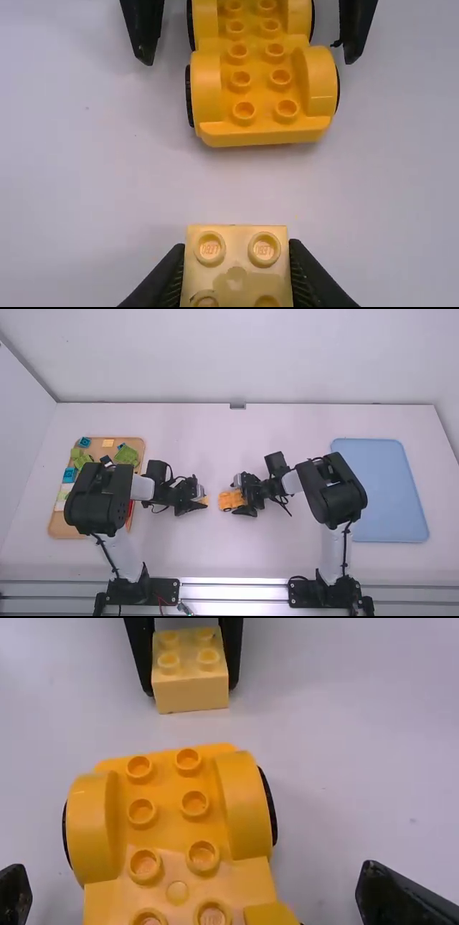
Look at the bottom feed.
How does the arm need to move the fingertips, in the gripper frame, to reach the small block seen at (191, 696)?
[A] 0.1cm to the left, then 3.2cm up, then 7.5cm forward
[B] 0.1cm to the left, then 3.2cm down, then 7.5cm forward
[A] 0.1cm to the left, then 3.2cm up, then 7.5cm forward
